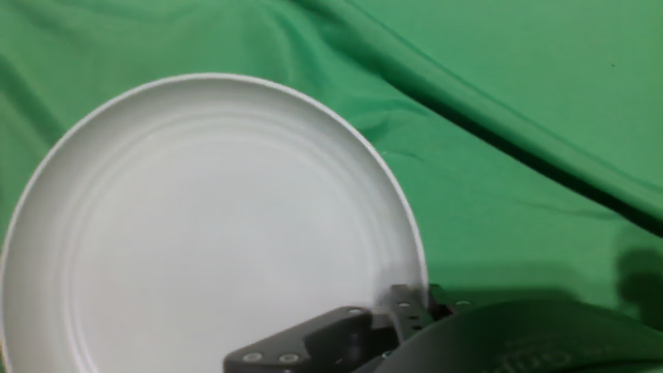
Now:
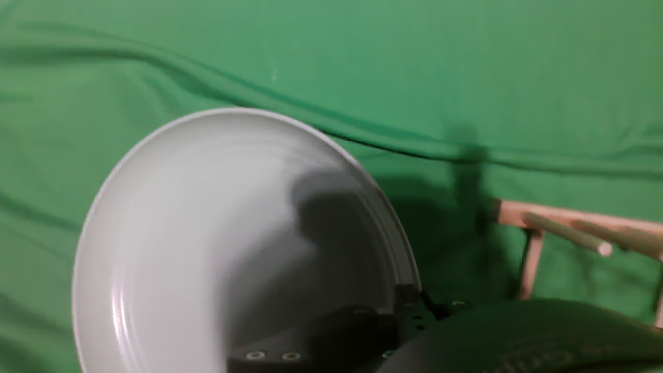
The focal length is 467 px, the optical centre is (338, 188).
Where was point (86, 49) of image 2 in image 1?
out of view
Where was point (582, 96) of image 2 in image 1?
out of view
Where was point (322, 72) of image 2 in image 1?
[535, 64]
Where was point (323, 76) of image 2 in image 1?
[535, 71]
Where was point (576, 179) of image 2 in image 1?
out of view
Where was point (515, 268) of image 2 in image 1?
out of view
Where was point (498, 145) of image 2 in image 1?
out of view
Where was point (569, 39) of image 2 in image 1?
out of view
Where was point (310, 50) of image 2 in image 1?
[524, 30]
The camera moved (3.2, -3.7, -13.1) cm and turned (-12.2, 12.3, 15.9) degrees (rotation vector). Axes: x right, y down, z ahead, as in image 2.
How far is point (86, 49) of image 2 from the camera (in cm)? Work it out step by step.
Same point in image 1: out of view, so can't triangulate
Depth by eye: about 32.8 cm
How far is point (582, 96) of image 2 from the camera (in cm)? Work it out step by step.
Same point in image 1: out of view, so can't triangulate
Depth by eye: about 37.7 cm
